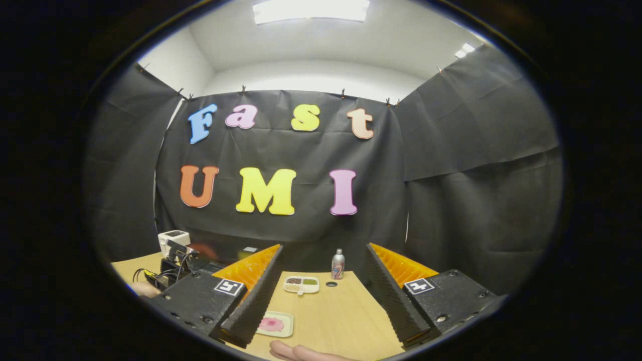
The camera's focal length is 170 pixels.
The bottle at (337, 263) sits 66.6 cm from the camera.
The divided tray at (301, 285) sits 58.6 cm from the camera.
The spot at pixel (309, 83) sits 124.7 cm from the camera.
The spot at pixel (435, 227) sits 65.1 cm from the camera.
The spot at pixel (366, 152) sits 95.8 cm from the camera.
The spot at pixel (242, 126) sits 88.8 cm from the camera.
